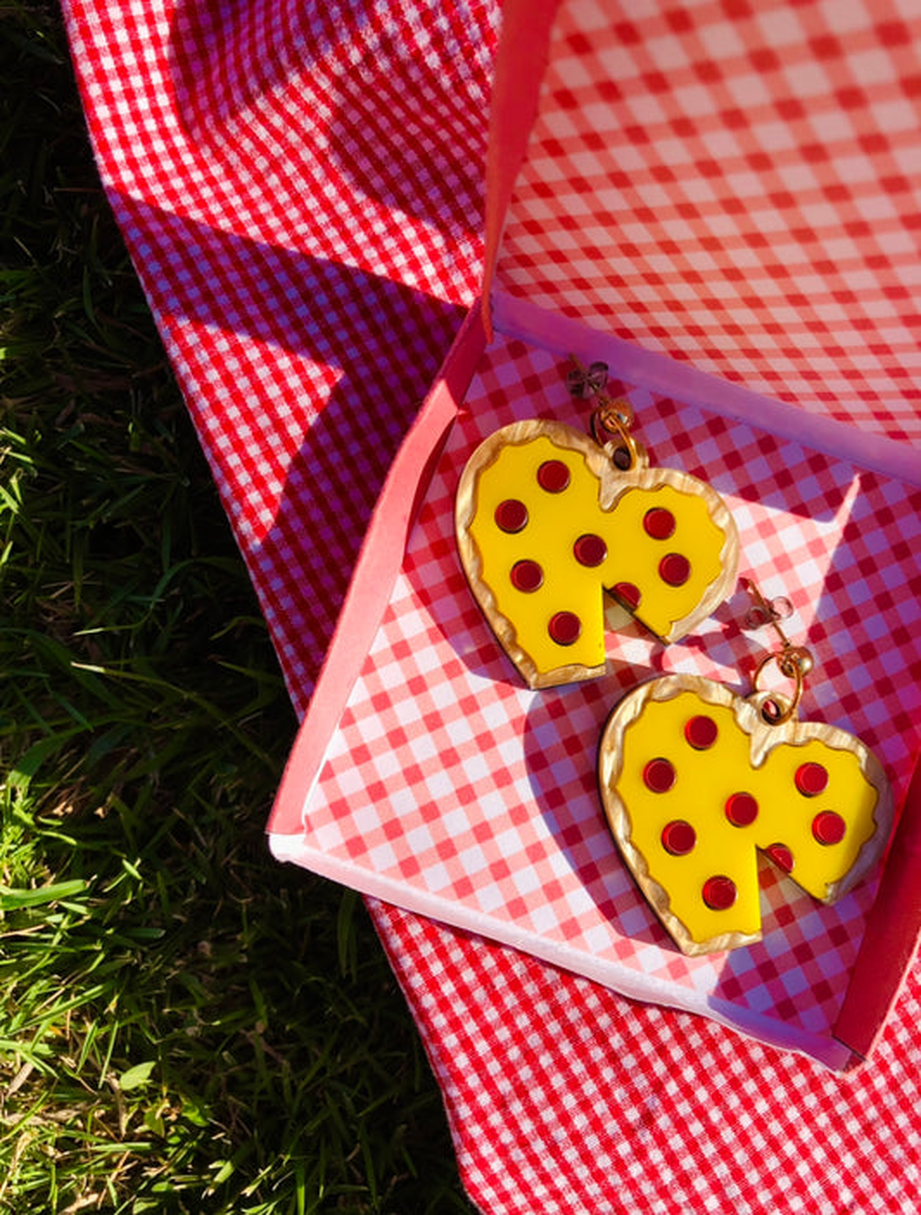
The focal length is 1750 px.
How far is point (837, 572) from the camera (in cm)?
24.5
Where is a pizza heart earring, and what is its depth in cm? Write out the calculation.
Location: (736, 797)
Edge pixels: (598, 766), (889, 835)
Apparent size = √((889 − 598)² + (835 − 766)²) = 299 px
Actual size ≈ 4.0 cm
Distance = focal length × actual size ÷ apparent size = 1750 × 4.0 ÷ 299 = 23.4 cm
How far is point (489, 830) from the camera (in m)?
0.24
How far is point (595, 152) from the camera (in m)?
0.20
